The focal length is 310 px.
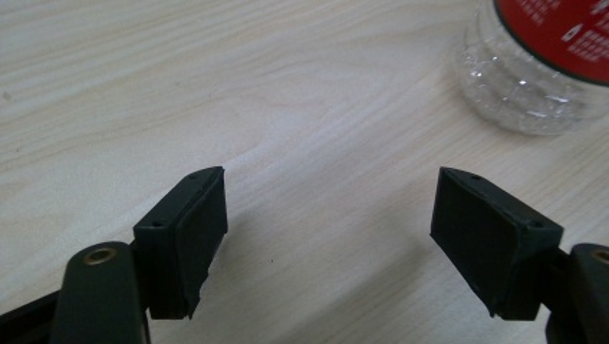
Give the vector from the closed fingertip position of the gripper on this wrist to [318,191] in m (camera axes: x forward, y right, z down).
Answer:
(0.004, -0.005, 0.000)

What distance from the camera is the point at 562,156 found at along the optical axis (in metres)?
0.126

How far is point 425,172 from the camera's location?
0.122 metres

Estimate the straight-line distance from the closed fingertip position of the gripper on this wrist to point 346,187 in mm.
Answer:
8

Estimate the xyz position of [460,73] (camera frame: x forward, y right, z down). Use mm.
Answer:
(130, 65, -41)

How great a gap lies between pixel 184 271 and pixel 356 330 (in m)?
0.060

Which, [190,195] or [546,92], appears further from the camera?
[546,92]

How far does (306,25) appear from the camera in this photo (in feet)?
0.501

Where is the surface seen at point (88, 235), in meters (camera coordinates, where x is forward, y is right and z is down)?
(0.108, -0.075, 0.022)

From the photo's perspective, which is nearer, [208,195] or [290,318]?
[208,195]

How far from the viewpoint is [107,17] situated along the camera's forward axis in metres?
0.151

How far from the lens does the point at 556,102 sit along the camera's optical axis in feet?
0.344

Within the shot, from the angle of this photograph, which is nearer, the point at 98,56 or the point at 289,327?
the point at 289,327

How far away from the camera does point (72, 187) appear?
11.5cm

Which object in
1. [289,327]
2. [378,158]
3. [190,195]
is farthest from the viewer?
[378,158]

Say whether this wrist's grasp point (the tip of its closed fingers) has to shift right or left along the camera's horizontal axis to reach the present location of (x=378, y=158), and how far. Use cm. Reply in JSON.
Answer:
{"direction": "right", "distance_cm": 2.0}

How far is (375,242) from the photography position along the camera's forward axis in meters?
0.110

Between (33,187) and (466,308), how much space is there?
15.9cm

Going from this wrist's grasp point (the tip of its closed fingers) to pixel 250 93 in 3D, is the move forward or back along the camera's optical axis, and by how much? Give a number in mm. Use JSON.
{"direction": "forward", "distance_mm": 21}

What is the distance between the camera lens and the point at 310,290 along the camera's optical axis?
103 millimetres

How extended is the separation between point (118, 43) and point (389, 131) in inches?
5.12

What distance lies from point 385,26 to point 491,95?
0.210 feet

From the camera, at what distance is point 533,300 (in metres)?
0.067

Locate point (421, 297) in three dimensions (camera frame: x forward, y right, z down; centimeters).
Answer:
(10.3, 3.9, 4.2)

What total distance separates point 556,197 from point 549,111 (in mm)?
35

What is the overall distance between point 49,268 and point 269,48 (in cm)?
12.1

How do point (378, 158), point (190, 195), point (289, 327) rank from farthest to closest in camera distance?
point (378, 158), point (289, 327), point (190, 195)
